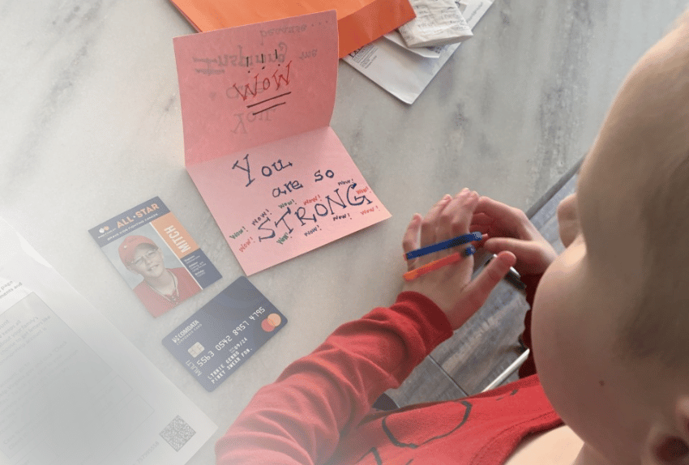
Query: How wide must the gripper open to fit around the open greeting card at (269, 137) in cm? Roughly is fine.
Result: About 12 centimeters across.
